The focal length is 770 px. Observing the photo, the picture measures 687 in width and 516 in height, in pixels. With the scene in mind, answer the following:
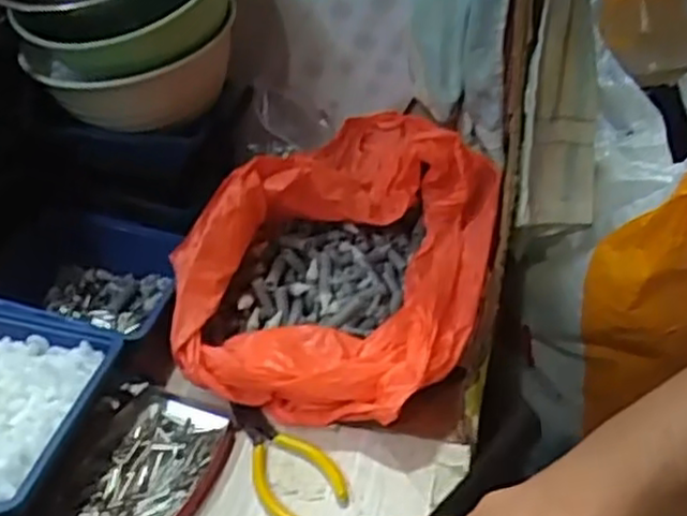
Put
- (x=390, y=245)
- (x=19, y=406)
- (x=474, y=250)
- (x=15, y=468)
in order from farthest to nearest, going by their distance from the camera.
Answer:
(x=390, y=245), (x=474, y=250), (x=19, y=406), (x=15, y=468)

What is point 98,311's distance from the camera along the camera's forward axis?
591 mm

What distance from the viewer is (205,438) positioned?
1.634 feet

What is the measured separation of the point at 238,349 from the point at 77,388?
10.4 centimetres

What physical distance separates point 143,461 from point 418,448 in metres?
0.175

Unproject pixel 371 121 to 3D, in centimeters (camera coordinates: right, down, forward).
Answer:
(2.3, -11.3, 63.6)

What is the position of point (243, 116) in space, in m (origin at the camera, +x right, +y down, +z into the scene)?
(-0.080, -0.113, 0.613)

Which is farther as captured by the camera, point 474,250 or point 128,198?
point 128,198

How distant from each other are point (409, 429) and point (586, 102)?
0.264 m

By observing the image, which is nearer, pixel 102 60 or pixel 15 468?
pixel 15 468

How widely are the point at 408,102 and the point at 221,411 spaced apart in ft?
1.036

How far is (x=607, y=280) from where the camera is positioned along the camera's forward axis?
21.17 inches

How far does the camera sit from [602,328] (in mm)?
577

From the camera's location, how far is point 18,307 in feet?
1.705

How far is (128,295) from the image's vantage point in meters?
0.608

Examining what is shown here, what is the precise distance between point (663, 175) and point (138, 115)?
392mm

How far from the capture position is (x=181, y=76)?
1.808ft

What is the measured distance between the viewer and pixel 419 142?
550 mm

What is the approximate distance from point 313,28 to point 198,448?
0.352 meters

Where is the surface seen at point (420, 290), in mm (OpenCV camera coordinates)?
(52, 22, 513)

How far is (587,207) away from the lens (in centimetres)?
58.2

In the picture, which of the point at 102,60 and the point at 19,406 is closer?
the point at 19,406

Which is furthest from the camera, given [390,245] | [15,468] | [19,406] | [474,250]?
[390,245]
